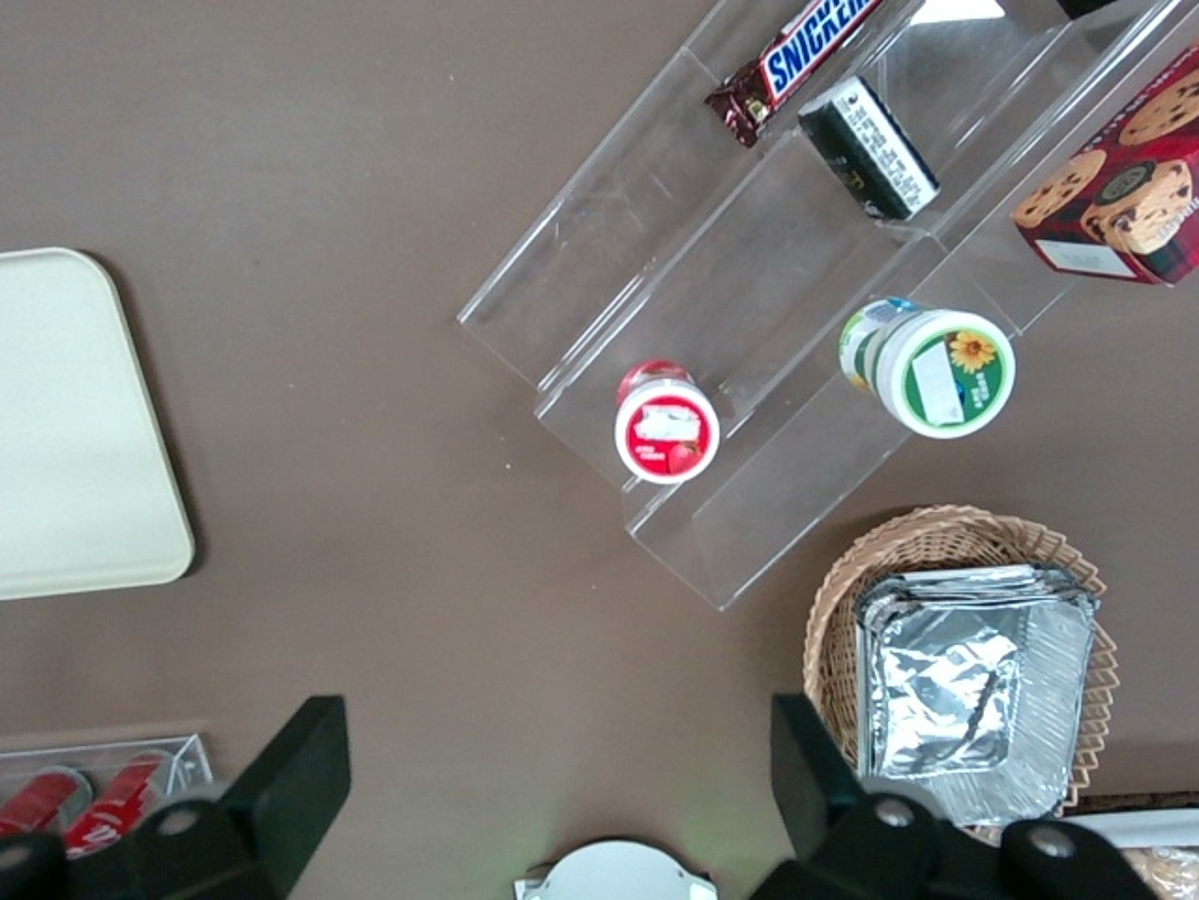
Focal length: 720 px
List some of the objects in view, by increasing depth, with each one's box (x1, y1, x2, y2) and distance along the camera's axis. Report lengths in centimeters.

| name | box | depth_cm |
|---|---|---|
| red cookie box | [1012, 43, 1199, 285] | 29.0 |
| green white round container | [839, 298, 1015, 439] | 30.6 |
| chocolate bar | [800, 77, 939, 221] | 35.9 |
| red white round container | [614, 360, 719, 486] | 37.8 |
| chocolate bar | [706, 0, 882, 146] | 44.7 |
| clear plastic bin | [459, 0, 924, 386] | 50.0 |
| clear acrylic shelf | [459, 0, 1199, 608] | 51.3 |
| wicker basket | [804, 506, 1118, 808] | 54.5 |
| white tray | [0, 248, 193, 600] | 57.2 |
| red soda can | [0, 767, 92, 836] | 61.5 |
| clear acrylic shelf | [0, 733, 214, 801] | 64.0 |

